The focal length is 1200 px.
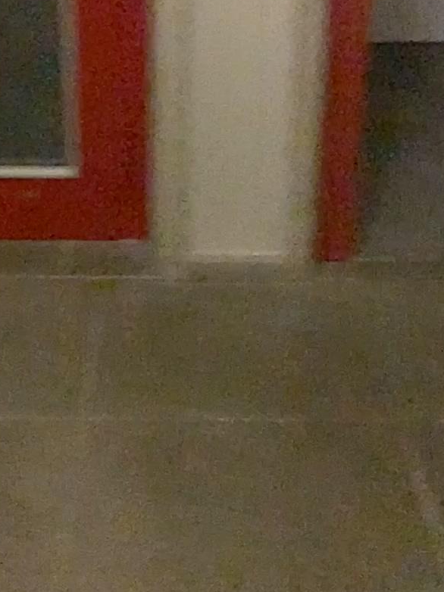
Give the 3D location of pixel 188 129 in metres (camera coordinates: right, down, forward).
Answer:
(-0.08, -0.42, 2.99)

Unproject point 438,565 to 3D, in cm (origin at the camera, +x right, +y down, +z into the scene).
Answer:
(37, 47, 214)

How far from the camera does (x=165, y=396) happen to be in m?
2.63

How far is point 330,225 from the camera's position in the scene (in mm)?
3231

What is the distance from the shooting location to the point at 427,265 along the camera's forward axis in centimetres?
322

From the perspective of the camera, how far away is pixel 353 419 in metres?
2.56

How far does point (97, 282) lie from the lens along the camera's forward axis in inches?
122

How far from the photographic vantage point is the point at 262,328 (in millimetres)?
2908

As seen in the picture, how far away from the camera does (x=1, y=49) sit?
3147 mm

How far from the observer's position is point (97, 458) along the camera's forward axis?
2.41 m

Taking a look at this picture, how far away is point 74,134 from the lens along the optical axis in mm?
3254
